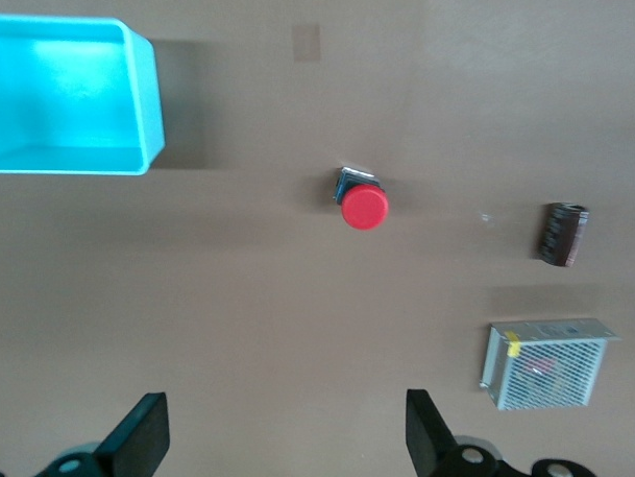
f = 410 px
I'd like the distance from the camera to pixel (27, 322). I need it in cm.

approx. 43.7 centimeters

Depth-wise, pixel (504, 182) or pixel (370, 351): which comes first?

pixel (504, 182)

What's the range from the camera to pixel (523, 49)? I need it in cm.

approx. 35.9 centimeters

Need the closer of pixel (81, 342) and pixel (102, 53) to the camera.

pixel (102, 53)

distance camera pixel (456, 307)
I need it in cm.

approx. 45.7 centimeters

